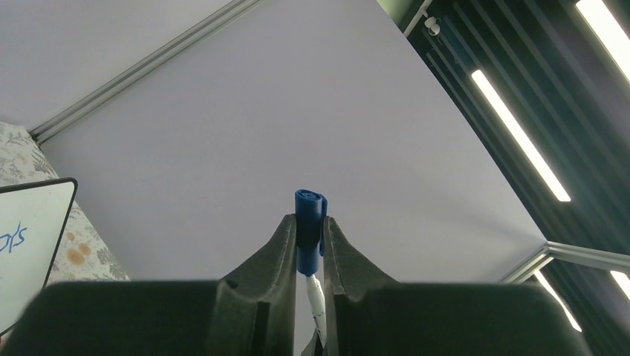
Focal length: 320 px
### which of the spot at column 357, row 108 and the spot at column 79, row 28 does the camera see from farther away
The spot at column 357, row 108.

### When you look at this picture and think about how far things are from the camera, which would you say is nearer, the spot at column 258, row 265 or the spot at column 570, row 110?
The spot at column 258, row 265.

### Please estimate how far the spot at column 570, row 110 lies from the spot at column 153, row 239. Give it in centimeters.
266.4 cm.

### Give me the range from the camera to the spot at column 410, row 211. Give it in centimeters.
87.2 cm.

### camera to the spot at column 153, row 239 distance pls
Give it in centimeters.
82.9 cm.

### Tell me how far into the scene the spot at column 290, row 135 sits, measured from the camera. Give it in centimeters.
86.2 cm.

